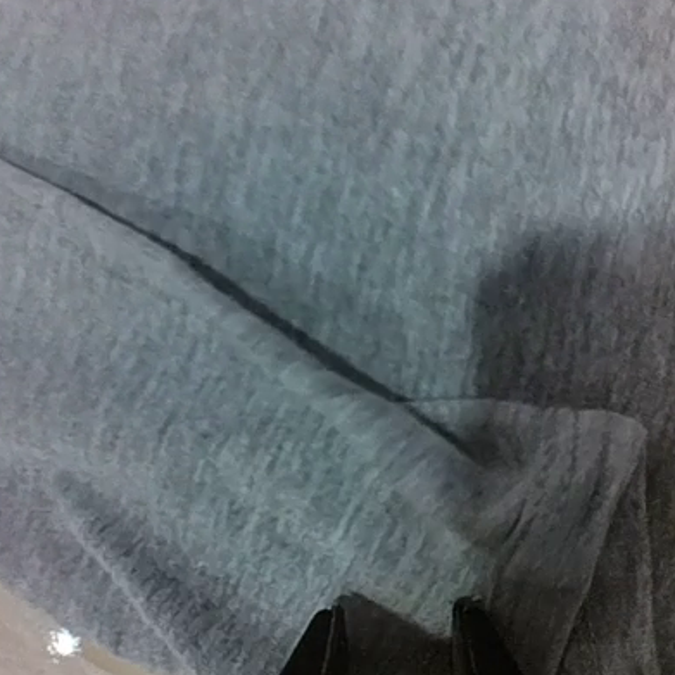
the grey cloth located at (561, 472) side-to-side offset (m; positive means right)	0.025
